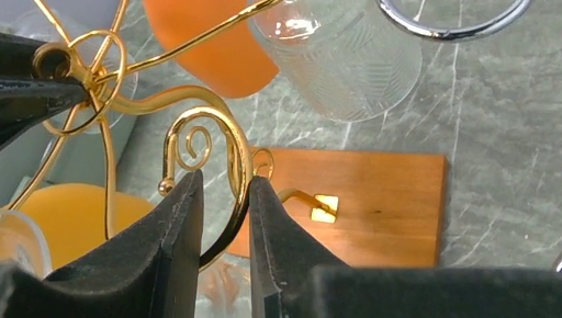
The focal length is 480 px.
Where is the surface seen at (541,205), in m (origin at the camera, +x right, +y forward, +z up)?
(0.211, 0.408, -0.037)

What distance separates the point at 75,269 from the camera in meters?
0.07

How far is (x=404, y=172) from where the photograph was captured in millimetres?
449

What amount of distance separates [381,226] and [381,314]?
423 mm

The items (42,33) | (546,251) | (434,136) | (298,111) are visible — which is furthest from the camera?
(298,111)

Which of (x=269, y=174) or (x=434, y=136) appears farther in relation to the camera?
(x=269, y=174)

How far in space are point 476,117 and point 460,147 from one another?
1.25 inches

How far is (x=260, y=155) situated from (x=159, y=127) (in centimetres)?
18.6

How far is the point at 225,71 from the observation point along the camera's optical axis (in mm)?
329

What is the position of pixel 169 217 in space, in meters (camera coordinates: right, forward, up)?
(-0.025, 0.104, -0.013)

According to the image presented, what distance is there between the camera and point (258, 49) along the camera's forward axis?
0.33 metres

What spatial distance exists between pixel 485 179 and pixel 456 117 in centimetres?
6.5

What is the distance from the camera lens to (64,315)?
0.04 metres

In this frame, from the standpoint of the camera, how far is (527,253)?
0.40m

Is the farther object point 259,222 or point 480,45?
point 480,45

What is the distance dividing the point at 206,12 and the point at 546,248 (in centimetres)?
32.0

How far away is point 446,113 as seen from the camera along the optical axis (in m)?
0.47

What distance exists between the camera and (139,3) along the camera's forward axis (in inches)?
30.18

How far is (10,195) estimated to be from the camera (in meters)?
0.54

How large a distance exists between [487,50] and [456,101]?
58 mm

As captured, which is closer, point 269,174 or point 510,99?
point 510,99

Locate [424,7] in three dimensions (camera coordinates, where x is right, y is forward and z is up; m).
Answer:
(0.153, 0.514, 0.164)

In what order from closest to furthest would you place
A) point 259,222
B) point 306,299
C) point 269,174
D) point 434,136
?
point 306,299 < point 259,222 < point 434,136 < point 269,174
